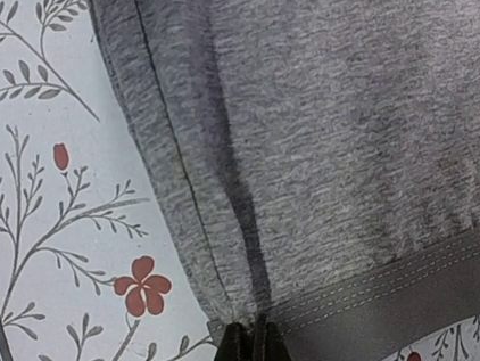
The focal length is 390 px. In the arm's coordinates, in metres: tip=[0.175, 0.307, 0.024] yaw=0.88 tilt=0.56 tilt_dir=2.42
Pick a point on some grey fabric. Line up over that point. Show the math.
Grey fabric: at (345, 51)
Going straight down, the gripper lands at: (251, 323)
Offset right in the image ≈ 0.030 m
Offset up in the image ≈ 0.080 m
Image right, in the arm's axes = (cos(yaw), sin(yaw)) = (cos(0.88), sin(0.88)) = (0.637, 0.771)
Image up, in the arm's axes = (-sin(yaw), cos(yaw)) = (-0.771, 0.637)
Move = offset right × image right + offset up × image up = 0.030 × (0.637, 0.771) + 0.080 × (-0.771, 0.637) = (-0.043, 0.074) m
Target = tip + move = (0.175, 0.307) + (-0.043, 0.074) = (0.132, 0.381) m
Length of the move = √((-0.043)² + 0.074²) = 0.086 m
Already lined up (within 0.02 m)? 0.086 ≥ 0.02, so no
